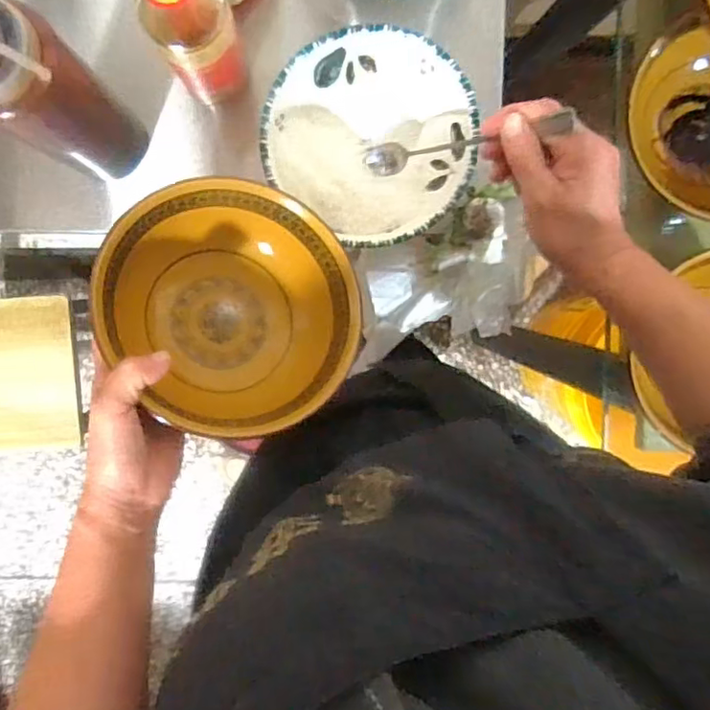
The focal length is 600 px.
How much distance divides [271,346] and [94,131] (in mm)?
220

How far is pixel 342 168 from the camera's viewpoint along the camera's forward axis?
0.510m

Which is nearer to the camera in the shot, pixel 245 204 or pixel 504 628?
pixel 504 628

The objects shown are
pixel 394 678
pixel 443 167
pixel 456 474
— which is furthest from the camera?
pixel 443 167

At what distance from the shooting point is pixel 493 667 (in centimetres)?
19.7

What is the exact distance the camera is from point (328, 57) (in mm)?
496

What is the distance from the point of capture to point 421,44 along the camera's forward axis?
486 mm

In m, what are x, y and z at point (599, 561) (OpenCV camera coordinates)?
(0.085, 0.072, 0.228)

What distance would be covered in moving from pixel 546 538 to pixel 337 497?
12.9cm

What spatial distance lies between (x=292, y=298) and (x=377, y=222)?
0.336ft

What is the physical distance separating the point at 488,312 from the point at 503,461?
0.428m

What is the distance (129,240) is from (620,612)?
35.4 centimetres

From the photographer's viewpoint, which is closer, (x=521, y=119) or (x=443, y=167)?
(x=521, y=119)

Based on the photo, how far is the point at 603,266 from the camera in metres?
0.392

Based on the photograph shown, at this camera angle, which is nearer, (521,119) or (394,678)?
(394,678)

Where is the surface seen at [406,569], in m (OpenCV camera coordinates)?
(0.019, 0.085, 0.249)

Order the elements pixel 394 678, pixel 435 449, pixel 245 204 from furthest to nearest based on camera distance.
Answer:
pixel 245 204
pixel 435 449
pixel 394 678

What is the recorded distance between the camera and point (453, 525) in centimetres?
26.8

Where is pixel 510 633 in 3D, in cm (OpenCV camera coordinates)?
(4.8, 8.9, 20.6)

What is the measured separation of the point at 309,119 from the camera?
52.1 cm

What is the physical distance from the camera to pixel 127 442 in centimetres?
36.9

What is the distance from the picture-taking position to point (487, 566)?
9.44 inches
